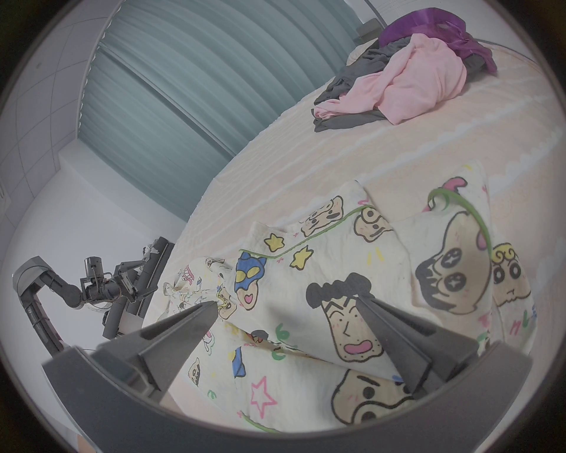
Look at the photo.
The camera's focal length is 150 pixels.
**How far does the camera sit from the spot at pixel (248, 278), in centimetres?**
14.0

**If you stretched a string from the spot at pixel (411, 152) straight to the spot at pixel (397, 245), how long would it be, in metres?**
0.121

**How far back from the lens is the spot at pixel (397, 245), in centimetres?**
7.9

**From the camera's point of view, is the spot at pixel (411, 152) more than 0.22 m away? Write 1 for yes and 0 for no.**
0

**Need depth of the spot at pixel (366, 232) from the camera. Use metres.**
0.101

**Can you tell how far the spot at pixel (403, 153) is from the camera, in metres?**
0.128

